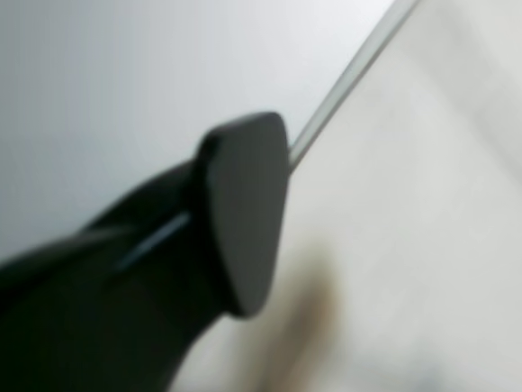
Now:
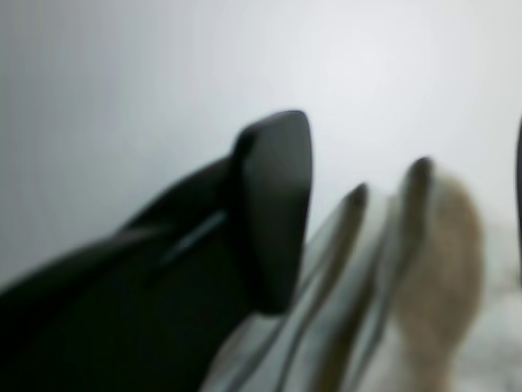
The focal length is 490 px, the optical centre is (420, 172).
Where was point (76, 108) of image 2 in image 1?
out of view
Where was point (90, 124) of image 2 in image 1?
out of view
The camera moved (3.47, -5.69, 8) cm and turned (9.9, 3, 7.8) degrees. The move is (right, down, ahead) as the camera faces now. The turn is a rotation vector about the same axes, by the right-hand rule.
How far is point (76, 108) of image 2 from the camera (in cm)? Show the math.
Match in image 1: out of view, so can't triangulate
Depth: about 13.5 cm
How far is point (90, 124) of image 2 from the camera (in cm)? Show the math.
Match in image 1: out of view, so can't triangulate
Depth: about 13.5 cm
